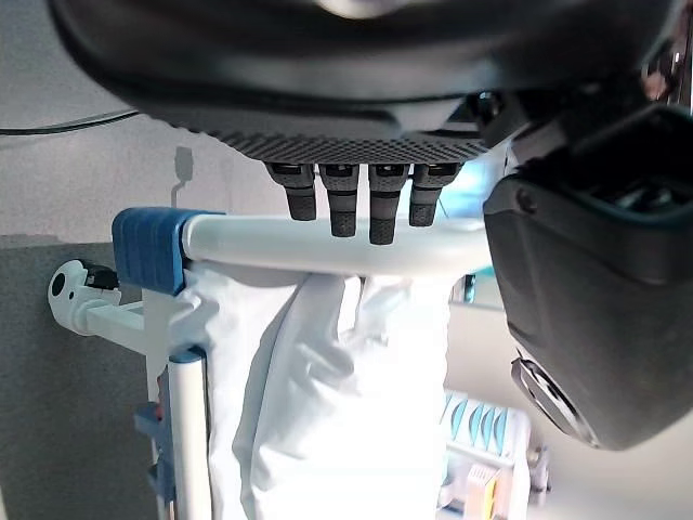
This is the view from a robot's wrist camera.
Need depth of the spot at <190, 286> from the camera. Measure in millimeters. 324 millimeters
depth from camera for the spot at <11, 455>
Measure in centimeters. 58.5 centimeters
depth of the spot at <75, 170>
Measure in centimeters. 62.7 centimeters
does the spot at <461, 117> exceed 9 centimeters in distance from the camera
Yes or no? No
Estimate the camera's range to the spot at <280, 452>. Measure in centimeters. 30.8 centimeters
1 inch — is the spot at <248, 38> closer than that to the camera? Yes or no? No
